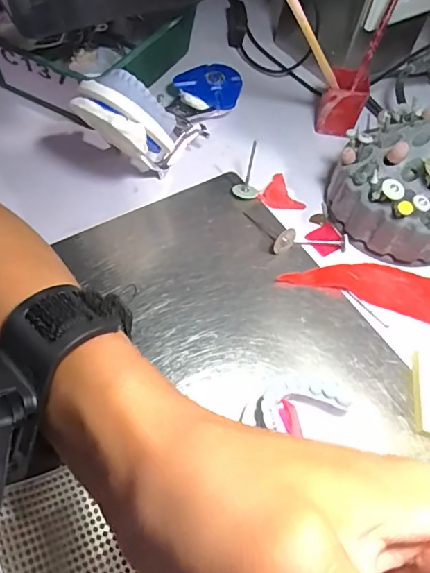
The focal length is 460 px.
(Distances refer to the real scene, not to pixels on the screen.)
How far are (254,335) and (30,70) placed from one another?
0.948ft

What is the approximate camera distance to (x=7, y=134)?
389 millimetres

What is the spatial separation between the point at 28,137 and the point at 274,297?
0.255m

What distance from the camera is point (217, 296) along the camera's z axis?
324 millimetres

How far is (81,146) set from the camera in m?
0.392

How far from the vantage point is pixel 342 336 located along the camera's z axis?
320 millimetres

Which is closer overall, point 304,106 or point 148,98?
point 148,98

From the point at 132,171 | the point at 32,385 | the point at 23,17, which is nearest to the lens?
the point at 32,385

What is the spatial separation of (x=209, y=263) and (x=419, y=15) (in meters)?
0.312

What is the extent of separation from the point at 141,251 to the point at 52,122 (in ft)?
0.562

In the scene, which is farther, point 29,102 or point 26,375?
point 29,102

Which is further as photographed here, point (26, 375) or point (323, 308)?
point (323, 308)

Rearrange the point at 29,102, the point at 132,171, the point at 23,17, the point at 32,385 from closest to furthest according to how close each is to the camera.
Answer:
1. the point at 32,385
2. the point at 23,17
3. the point at 132,171
4. the point at 29,102

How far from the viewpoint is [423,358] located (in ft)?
1.037

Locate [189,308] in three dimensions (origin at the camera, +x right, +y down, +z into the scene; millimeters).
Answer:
(-18, 14, 317)

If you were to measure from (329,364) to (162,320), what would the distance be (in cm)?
10.8

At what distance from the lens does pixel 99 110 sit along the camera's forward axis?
0.932 feet

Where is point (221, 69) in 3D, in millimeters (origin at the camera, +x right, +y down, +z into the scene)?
(7, -202, 413)

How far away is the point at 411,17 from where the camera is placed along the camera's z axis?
416 millimetres

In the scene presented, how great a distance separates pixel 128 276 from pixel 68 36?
0.241 m

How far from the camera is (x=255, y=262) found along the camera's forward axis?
342mm

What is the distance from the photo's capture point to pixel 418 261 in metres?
0.350

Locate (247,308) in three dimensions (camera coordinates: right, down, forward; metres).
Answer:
(0.021, 0.014, 0.321)
